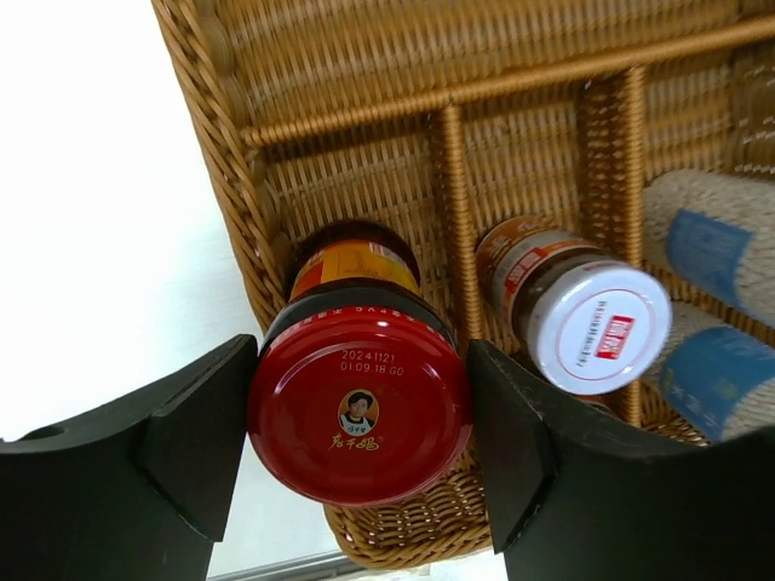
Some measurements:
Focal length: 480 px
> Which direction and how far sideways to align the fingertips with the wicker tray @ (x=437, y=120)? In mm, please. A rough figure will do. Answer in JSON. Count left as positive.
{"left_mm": -31}
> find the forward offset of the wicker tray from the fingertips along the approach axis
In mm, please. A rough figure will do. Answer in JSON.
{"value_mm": 114}
